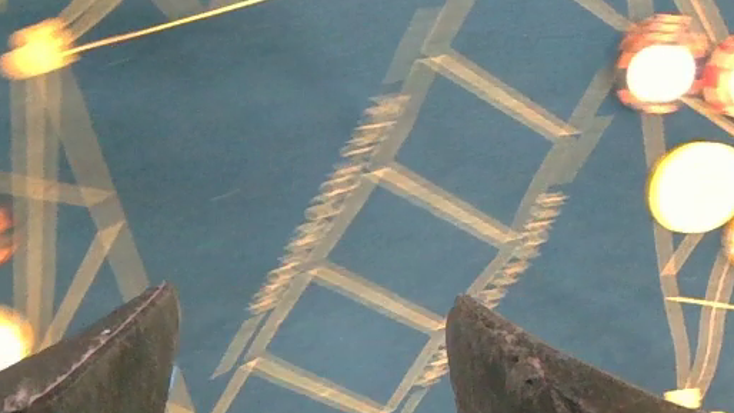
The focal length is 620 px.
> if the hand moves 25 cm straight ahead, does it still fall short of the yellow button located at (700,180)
no
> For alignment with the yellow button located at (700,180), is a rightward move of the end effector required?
yes
